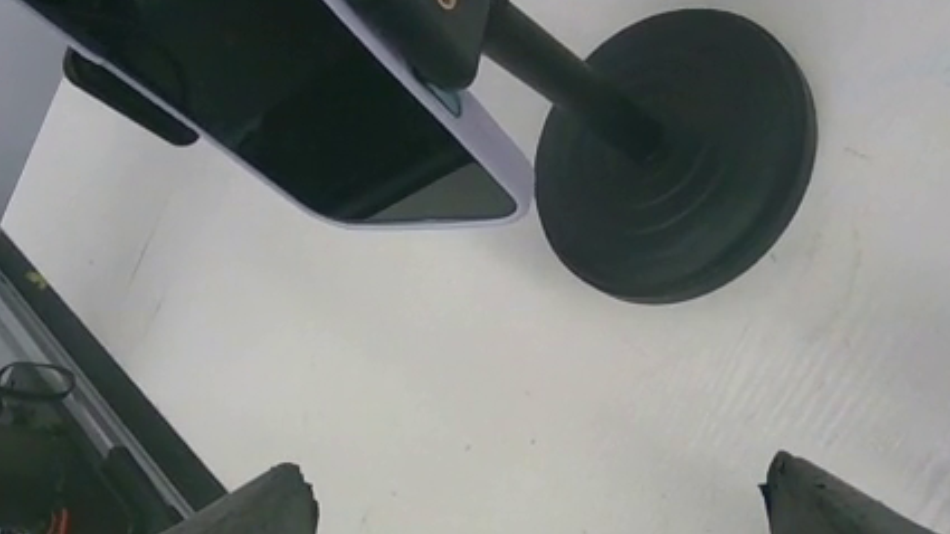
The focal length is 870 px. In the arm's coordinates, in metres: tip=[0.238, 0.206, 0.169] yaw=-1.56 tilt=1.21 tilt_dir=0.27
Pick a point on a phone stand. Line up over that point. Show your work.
Phone stand: at (682, 130)
Spot straight below the gripper: (828, 531)
Gap right in the picture ≈ -0.035 m
Gap up in the picture ≈ 0.145 m
Picture right, in the arm's axes = (cos(yaw), sin(yaw)) = (cos(-1.56), sin(-1.56)) = (0.011, -1.000)
Picture up, in the arm's axes = (-sin(yaw), cos(yaw)) = (1.000, 0.011)
Move = gap right × picture right + gap up × picture up = -0.035 × (0.011, -1.000) + 0.145 × (1.000, 0.011) = (0.145, 0.037) m
Goal = tip + move = (0.238, 0.206) + (0.145, 0.037) = (0.383, 0.243) m
Length of the move = √(0.145² + 0.037²) = 0.150 m
Lined up to begin with (within 0.02 m)? 0.150 ≥ 0.02, so no
